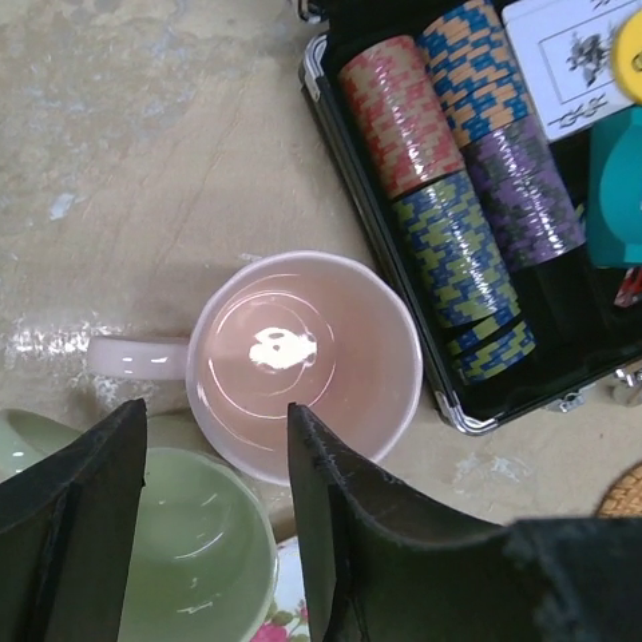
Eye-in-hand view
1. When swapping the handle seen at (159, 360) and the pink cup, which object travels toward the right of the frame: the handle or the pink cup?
the handle
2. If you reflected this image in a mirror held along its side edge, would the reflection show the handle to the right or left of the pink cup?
right
